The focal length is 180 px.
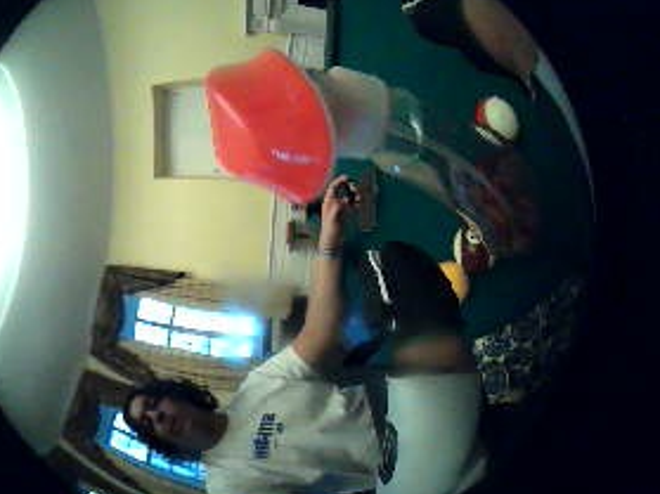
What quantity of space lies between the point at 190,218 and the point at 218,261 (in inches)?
29.65

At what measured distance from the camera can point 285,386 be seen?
1.386 feet

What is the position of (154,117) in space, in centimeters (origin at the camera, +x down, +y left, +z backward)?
(-182.1, 230.6, -134.5)

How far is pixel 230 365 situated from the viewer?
178.8cm

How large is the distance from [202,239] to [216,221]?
0.350 metres

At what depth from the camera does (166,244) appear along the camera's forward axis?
1.953 metres

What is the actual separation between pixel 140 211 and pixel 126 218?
12.35 inches

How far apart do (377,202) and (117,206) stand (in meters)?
3.533

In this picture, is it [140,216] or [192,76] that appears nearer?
[192,76]

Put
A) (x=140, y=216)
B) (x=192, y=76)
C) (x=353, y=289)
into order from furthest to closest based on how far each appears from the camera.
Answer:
(x=140, y=216)
(x=192, y=76)
(x=353, y=289)

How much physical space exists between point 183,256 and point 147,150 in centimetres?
174.1

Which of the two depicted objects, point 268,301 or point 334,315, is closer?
point 334,315

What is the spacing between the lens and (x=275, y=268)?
2545mm

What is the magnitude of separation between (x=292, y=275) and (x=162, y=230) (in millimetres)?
2075

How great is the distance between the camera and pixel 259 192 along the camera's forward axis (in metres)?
2.369

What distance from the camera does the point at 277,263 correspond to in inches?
100.26

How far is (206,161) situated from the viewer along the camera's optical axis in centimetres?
209.4

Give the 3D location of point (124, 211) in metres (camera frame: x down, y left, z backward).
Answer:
(-0.478, 3.065, -1.592)

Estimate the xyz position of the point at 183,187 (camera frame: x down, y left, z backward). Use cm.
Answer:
(-83.2, 204.0, -195.3)

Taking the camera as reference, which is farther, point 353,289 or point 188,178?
point 188,178

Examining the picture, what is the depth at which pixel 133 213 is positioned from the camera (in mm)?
1672

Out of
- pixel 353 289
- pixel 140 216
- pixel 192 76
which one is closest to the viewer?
pixel 353 289

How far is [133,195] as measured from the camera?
5.321 feet
